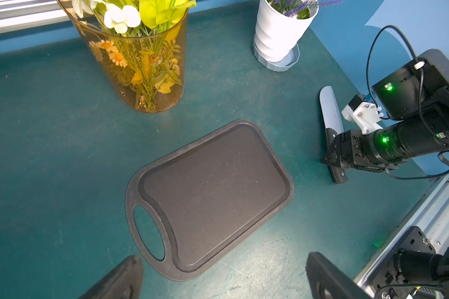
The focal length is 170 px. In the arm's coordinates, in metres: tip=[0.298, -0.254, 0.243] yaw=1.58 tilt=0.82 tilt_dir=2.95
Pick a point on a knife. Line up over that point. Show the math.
Knife: at (333, 126)
Going straight down, the gripper lands at: (198, 229)
Offset right in the picture: about 0.325 m
Offset up in the picture: about 0.222 m
Picture right, in the arm's axes = (cos(yaw), sin(yaw)) = (cos(1.58), sin(1.58)) = (-0.009, 1.000)
Picture up, in the arm's axes = (-sin(yaw), cos(yaw)) = (-1.000, -0.009)
Move = offset right * picture right + offset up * picture up = 0.325 * (-0.009, 1.000) + 0.222 * (-1.000, -0.009) = (-0.225, 0.323) m
New position = tip + move = (0.298, -0.254) + (-0.225, 0.323) = (0.073, 0.069) m
Distance to move = sqrt((-0.225)^2 + 0.323^2) = 0.394 m
Lined up to begin with (within 0.02 m)? 0.394 >= 0.02, so no
